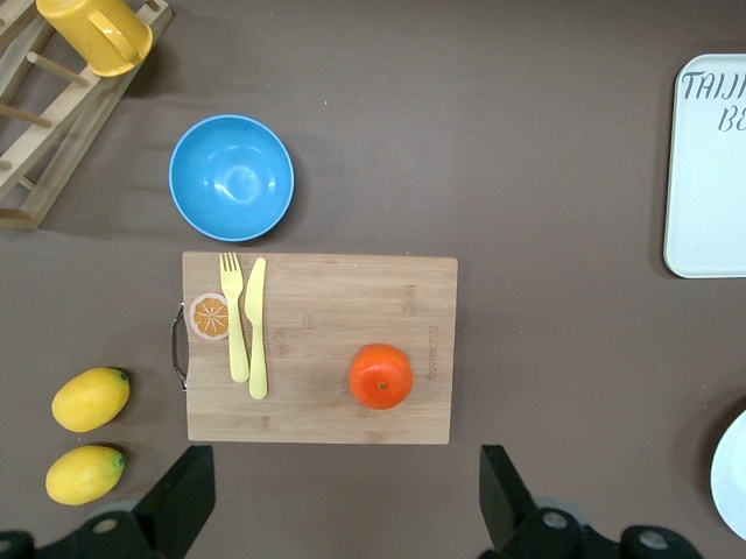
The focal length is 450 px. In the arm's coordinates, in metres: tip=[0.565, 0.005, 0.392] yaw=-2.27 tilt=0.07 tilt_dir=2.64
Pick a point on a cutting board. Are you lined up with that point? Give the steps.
Cutting board: pixel (330, 303)
Going straight down, the gripper lands at: (363, 287)
Error right in the picture ≈ -0.040 m
Error up in the picture ≈ -0.019 m
Picture right, in the arm's axes = (cos(yaw), sin(yaw)) = (cos(-2.27), sin(-2.27)) = (-0.644, -0.765)
Picture up, in the arm's axes = (-sin(yaw), cos(yaw)) = (0.765, -0.644)
Move = error right * picture right + error up * picture up = -0.040 * (-0.644, -0.765) + (-0.019) * (0.765, -0.644) = (0.011, 0.043) m
Goal = tip + move = (0.565, 0.005) + (0.011, 0.043) = (0.576, 0.048) m
Distance to move = sqrt(0.011^2 + 0.043^2) = 0.044 m
Lined up (within 0.02 m)? 0.044 >= 0.02, so no
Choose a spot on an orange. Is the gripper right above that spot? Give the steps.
Orange: pixel (381, 379)
Going straight down, the gripper lands at: (363, 287)
Error right in the picture ≈ 0.018 m
Error up in the picture ≈ -0.095 m
Picture right, in the arm's axes = (cos(yaw), sin(yaw)) = (cos(-2.27), sin(-2.27)) = (-0.644, -0.765)
Picture up, in the arm's axes = (-sin(yaw), cos(yaw)) = (0.765, -0.644)
Move = error right * picture right + error up * picture up = 0.018 * (-0.644, -0.765) + (-0.095) * (0.765, -0.644) = (-0.084, 0.047) m
Goal = tip + move = (0.565, 0.005) + (-0.084, 0.047) = (0.481, 0.052) m
Distance to move = sqrt((-0.084)^2 + 0.047^2) = 0.096 m
Lined up (within 0.02 m)? 0.096 >= 0.02, so no
